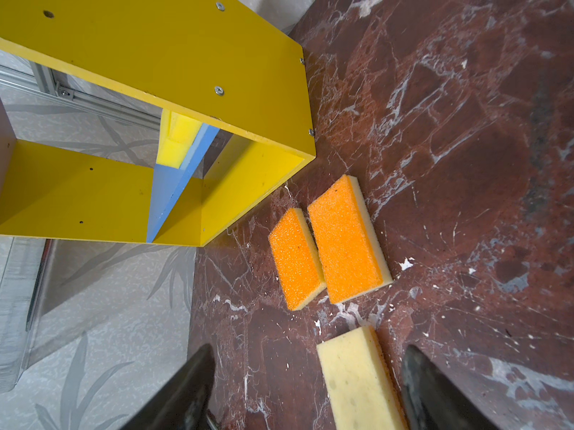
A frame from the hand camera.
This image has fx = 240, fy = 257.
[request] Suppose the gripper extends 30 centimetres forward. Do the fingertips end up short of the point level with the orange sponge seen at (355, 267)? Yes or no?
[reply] No.
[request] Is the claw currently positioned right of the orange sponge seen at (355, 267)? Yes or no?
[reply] No.
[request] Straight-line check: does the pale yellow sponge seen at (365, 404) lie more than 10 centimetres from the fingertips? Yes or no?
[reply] Yes.
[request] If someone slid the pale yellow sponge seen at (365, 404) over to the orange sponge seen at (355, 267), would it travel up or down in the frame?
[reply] up
